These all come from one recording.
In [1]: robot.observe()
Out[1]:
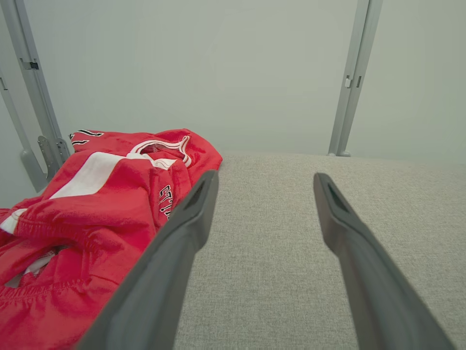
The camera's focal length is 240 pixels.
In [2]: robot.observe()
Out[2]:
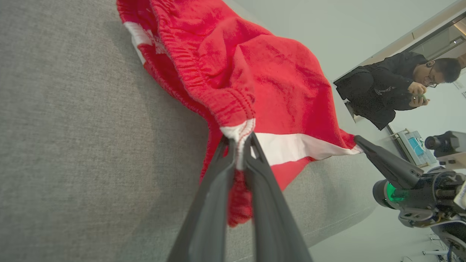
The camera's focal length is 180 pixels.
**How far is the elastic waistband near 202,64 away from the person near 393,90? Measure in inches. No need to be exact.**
Roughly 68 inches.

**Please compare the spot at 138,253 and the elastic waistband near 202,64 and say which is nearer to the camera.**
The spot at 138,253.

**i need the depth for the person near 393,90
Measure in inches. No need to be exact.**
Roughly 53 inches.

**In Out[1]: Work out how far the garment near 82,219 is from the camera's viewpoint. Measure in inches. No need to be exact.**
Roughly 9 inches.

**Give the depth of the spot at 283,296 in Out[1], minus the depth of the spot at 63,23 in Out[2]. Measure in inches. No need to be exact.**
4 inches.

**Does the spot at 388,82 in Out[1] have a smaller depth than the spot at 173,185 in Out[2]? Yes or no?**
No.

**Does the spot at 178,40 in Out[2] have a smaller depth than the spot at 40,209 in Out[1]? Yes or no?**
Yes.

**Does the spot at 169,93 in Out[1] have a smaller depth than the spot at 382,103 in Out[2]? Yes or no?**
Yes.

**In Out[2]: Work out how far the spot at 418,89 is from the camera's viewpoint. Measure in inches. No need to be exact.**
Roughly 46 inches.

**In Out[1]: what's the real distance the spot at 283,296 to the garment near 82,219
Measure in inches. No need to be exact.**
Roughly 8 inches.

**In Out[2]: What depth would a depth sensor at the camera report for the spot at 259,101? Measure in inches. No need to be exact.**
Roughly 8 inches.

